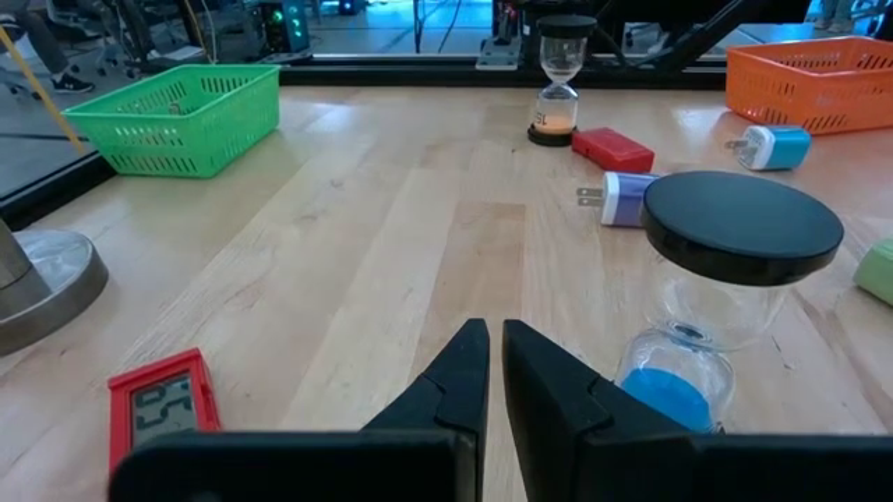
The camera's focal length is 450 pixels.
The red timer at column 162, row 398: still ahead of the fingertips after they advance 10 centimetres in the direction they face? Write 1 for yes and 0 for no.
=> 0
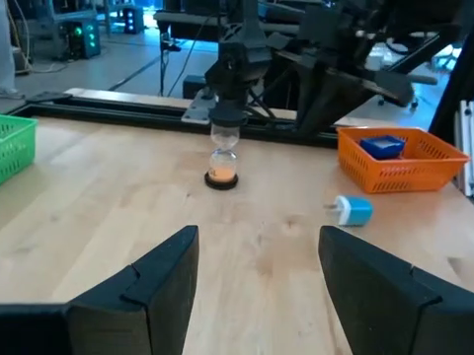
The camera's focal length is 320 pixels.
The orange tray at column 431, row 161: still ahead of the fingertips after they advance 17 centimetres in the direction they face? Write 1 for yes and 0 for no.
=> 1
